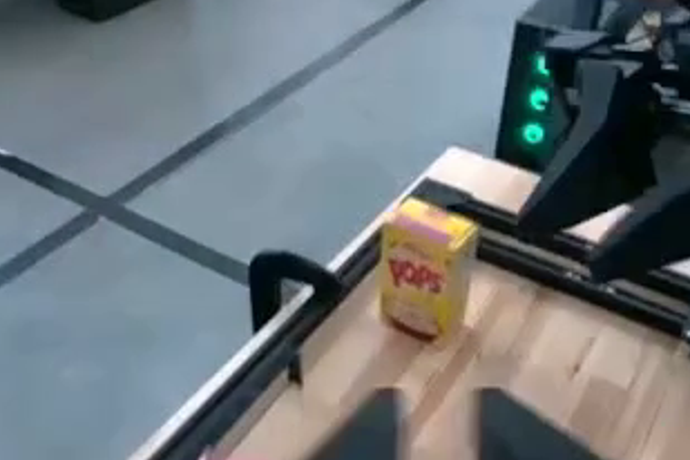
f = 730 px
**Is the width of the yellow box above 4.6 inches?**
No

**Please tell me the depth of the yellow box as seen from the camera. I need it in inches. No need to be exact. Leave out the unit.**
25

